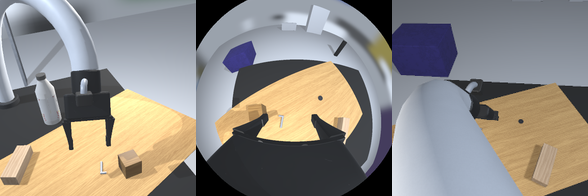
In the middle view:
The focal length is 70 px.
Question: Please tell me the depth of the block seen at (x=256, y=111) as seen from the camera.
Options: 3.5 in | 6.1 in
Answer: 6.1 in

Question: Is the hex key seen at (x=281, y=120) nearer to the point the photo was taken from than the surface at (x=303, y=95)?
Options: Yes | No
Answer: Yes

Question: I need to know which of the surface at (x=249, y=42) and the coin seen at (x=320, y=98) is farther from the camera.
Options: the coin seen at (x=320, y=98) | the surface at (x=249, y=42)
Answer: the surface at (x=249, y=42)

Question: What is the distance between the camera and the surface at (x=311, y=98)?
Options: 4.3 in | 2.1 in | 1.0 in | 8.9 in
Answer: 8.9 in

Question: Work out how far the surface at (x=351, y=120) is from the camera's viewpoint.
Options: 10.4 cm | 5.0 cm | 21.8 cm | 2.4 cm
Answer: 21.8 cm

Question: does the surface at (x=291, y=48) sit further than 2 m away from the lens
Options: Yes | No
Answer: No

